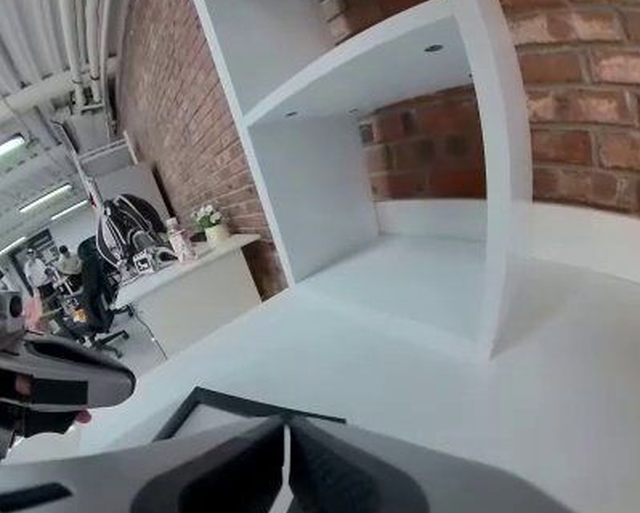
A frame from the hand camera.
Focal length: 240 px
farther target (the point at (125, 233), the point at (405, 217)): The point at (125, 233).
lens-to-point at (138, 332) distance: 1981 mm.
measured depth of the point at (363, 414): 160 mm.
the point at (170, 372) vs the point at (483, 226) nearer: The point at (170, 372).
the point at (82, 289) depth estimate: 1508 mm.
